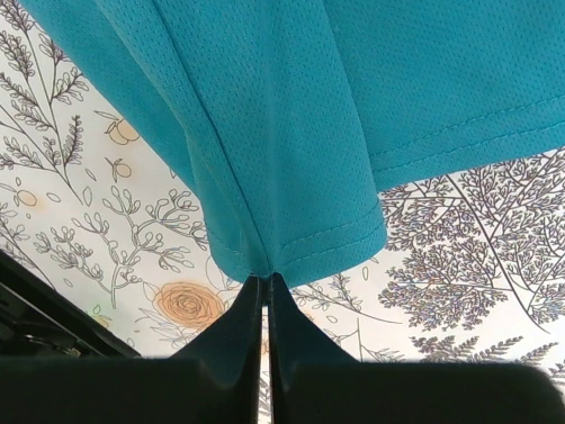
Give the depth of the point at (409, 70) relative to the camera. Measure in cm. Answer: 13.8 centimeters or so.
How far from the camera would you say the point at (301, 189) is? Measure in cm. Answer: 14.2 centimeters or so.
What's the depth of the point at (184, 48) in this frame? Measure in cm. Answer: Roughly 11.6 centimeters from the viewpoint.
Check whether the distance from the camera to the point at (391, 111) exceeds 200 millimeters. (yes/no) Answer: no
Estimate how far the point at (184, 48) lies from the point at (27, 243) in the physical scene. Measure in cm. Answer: Just about 15.8 centimeters.
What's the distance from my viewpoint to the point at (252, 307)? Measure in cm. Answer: The point at (252, 307) sits about 10.9 centimeters away.
